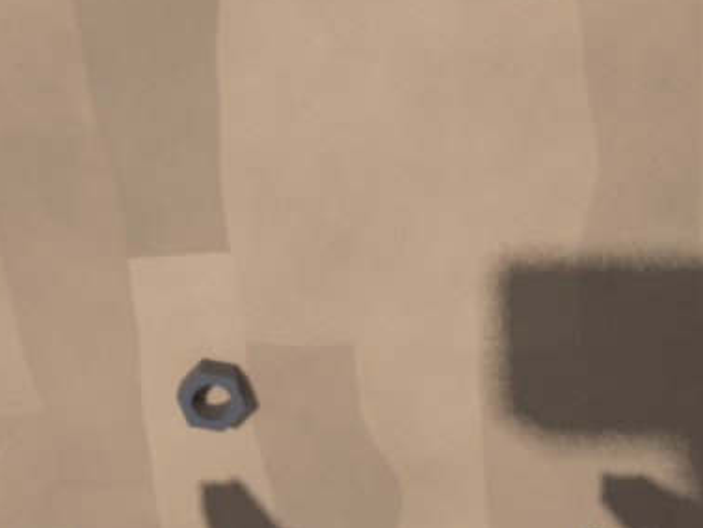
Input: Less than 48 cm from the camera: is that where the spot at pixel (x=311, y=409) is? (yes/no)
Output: Yes.
